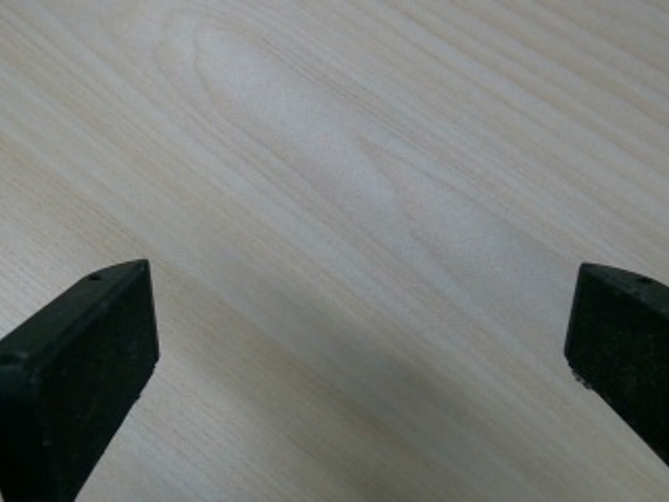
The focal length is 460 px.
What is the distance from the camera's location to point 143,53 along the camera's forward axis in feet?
0.514

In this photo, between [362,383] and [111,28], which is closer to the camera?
[362,383]

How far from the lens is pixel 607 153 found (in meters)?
0.155

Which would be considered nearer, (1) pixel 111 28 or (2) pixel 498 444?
(2) pixel 498 444

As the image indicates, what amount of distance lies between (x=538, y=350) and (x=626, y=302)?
66 millimetres

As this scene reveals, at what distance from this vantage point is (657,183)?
0.502 feet

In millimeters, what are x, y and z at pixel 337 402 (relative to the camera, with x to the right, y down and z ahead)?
(1, 45, 135)

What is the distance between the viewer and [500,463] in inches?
5.22

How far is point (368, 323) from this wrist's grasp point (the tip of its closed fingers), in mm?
32

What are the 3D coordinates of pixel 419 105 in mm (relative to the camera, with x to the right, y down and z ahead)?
(29, -50, 156)

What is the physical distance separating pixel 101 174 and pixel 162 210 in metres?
0.024

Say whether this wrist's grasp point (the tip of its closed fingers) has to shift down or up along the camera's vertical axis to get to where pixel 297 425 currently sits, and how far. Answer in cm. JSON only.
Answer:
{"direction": "down", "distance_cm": 4.5}

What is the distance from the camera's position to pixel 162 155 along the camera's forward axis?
14.9 centimetres

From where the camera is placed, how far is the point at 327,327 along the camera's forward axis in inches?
5.48

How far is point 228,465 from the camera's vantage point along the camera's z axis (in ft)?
0.426

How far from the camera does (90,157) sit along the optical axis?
0.485 feet

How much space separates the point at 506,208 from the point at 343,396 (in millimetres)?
79

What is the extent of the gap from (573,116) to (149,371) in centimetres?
15.4

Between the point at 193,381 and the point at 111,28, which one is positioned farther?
the point at 111,28

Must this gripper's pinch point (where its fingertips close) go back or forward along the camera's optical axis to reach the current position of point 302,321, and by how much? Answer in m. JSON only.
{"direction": "forward", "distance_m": 0.027}

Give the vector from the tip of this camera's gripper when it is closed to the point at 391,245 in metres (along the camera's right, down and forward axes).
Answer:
(0.013, -0.008, 0.033)

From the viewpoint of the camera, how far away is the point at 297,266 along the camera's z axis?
0.143 metres

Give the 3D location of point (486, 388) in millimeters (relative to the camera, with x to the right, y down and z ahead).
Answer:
(45, 41, 137)
